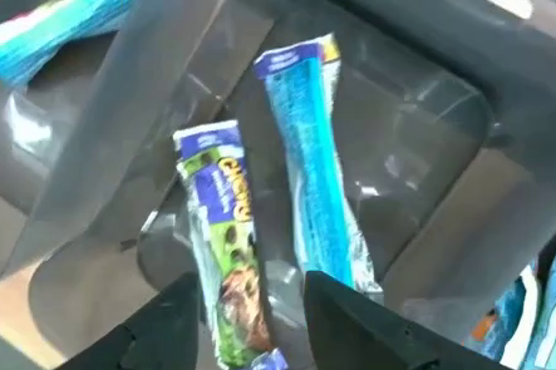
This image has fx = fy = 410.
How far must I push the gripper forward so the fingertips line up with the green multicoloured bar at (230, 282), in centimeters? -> 7.8
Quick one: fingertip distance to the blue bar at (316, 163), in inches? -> 3.6
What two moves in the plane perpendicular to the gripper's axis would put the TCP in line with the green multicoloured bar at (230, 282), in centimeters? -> left 0.6, down 4.0
